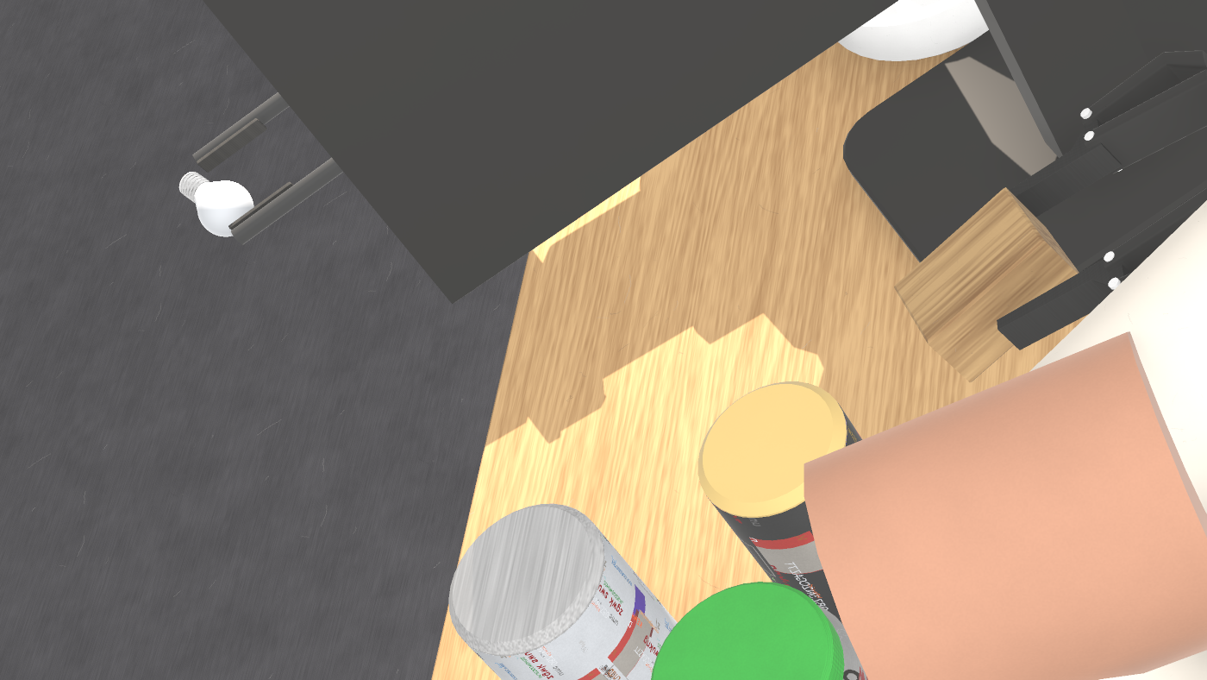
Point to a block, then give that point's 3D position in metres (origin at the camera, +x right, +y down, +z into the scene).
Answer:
(982,282), at (0.152, -0.023, 0.987)

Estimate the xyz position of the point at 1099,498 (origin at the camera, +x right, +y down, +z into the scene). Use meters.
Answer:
(0.140, 0.045, 0.695)

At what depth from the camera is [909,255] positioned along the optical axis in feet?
3.942

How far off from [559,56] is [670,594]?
0.851ft

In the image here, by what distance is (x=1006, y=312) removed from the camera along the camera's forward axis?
0.990 meters

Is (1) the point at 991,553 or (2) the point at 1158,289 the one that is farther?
(2) the point at 1158,289

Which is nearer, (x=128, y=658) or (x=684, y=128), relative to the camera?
(x=684, y=128)

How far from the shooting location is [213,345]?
2820 mm

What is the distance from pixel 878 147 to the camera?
48.82 inches

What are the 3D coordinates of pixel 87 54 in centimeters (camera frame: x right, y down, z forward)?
(-68.9, -38.1, 329.5)

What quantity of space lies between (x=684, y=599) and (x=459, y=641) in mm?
119

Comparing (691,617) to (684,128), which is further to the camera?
(684,128)

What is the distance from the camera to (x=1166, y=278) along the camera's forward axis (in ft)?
2.475

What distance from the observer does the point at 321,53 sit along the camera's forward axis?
101.3 cm

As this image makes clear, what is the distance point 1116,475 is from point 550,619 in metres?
0.375

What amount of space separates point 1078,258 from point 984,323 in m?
0.167

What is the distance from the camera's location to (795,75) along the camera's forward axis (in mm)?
1314

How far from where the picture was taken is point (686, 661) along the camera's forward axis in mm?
957

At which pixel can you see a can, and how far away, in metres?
[555, 601], 1.025 metres
